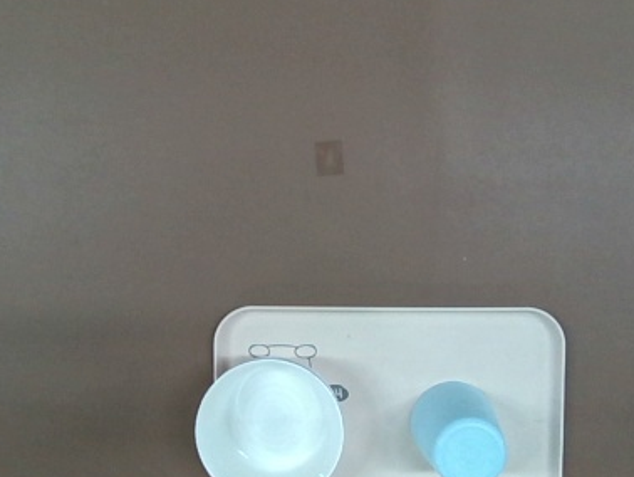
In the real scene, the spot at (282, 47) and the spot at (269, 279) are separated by 20.2 cm, point to point.
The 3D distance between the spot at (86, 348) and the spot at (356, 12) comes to 37.8 cm.
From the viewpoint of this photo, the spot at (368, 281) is 57.0 cm away.
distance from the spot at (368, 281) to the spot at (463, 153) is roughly 13.9 cm
